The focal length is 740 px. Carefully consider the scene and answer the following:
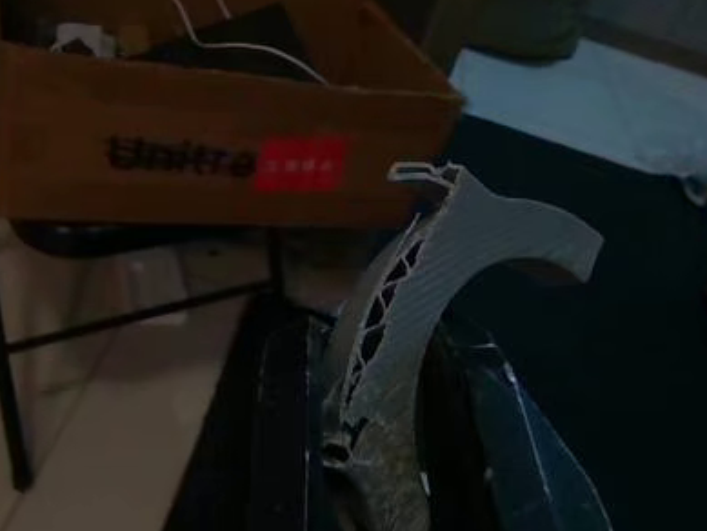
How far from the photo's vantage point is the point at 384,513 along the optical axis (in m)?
0.083

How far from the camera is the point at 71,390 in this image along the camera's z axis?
1.031 metres

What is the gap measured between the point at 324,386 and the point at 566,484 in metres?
0.027

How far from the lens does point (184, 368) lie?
1118 millimetres

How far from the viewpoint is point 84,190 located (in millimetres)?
688

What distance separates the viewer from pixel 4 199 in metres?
0.668

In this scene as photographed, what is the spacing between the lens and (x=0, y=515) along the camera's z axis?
0.881 metres

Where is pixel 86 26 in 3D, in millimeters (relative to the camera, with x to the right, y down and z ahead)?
(-301, -270, 814)

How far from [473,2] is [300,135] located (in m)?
0.477

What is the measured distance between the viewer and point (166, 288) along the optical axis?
1197 millimetres

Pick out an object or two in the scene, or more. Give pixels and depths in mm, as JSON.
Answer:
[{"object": "thin pale scrap", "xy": [426, 297], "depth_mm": 88}]

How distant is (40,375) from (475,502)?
107.1 centimetres

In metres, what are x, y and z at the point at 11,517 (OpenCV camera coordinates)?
(-0.413, 0.304, 0.885)

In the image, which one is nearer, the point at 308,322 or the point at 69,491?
the point at 308,322

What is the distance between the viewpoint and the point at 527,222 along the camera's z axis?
10.0 centimetres

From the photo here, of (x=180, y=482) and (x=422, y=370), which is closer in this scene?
(x=422, y=370)

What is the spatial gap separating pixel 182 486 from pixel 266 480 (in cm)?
96.9

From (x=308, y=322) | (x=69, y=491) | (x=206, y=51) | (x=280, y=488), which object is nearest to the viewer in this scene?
(x=280, y=488)
